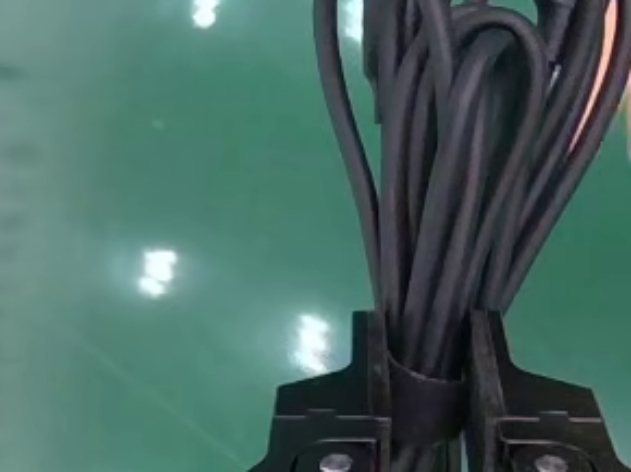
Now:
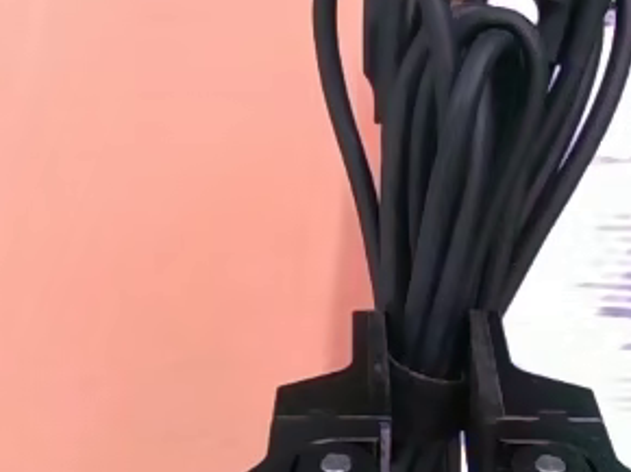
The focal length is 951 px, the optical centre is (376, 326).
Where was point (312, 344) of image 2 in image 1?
out of view
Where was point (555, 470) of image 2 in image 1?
on the gripper
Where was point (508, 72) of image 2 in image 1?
moved
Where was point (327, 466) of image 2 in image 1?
on the gripper
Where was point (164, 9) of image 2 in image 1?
out of view
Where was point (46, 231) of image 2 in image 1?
out of view
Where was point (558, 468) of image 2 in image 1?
on the gripper
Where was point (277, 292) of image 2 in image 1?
out of view
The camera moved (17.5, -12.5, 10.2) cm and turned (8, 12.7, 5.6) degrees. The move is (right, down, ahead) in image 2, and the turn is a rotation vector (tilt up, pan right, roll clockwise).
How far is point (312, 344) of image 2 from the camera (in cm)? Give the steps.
Same point in image 1: out of view, so can't triangulate
Depth ≈ 31.9 cm
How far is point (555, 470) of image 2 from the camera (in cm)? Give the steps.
Same point in image 1: it moves with the camera, so can't triangulate
Depth ≈ 12.1 cm
